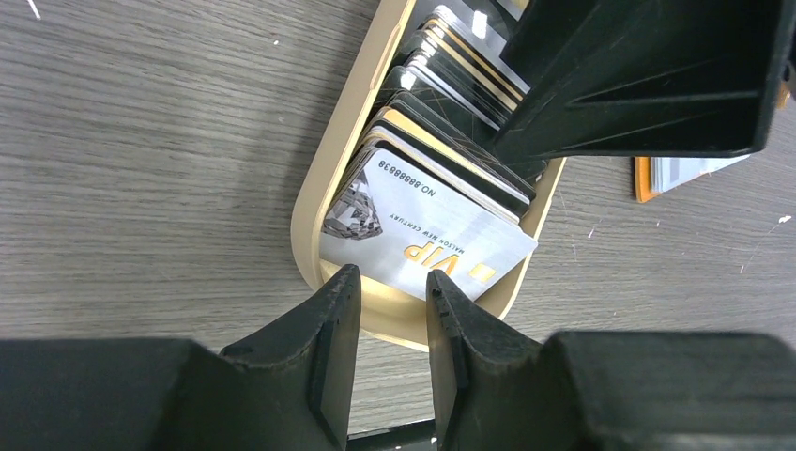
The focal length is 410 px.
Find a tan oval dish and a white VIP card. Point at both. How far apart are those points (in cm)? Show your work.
Tan oval dish: pixel (393, 310), depth ≈ 17.9 cm
White VIP card: pixel (405, 227), depth ≈ 16.2 cm
Offset across the image ≈ 3.7 cm
Depth offset = 17.9 − 16.2 = 1.7 cm
Straight-line distance = √(offset across the image² + depth offset²) = √(3.7² + 1.7²) = 4.1 cm
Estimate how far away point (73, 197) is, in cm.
14.0
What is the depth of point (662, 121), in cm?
13.3
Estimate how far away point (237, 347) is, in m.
0.076
